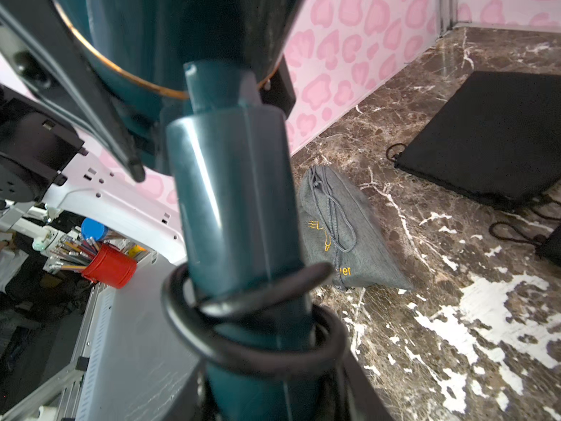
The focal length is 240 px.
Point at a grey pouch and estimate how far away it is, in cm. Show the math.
Pixel: (343, 239)
Endpoints: (306, 172), (365, 286)
Apparent size = √((365 − 306)² + (286 − 172)²) = 128 px
Actual size ≈ 19.4 cm
Distance from the camera = focal length × actual size ÷ apparent size = 240 × 19.4 ÷ 128 = 36.4 cm
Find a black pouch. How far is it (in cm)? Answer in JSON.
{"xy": [516, 127], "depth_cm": 37.5}
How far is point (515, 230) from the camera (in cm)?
30.2
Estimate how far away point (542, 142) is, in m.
0.344
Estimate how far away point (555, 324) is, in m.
0.254
